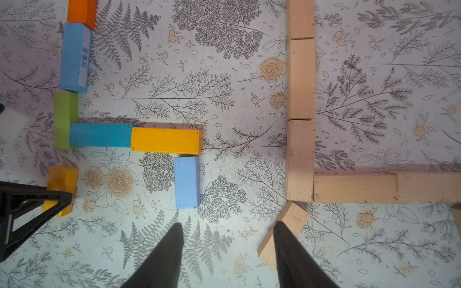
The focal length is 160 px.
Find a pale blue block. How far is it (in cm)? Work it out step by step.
Position in the image: (186, 182)
Opposite edges: (175, 182), (199, 181)
Size in pixels = √((199 − 175)² + (182 − 181)²) = 24 px
Physical size ≈ 3.2 cm
Depth = focal length × physical size ÷ size in pixels = 160 × 3.2 ÷ 24 = 21.3 cm
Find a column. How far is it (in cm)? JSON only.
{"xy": [300, 99], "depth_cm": 19.4}
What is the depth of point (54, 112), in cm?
22.4
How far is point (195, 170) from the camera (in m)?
0.20
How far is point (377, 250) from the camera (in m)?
0.20
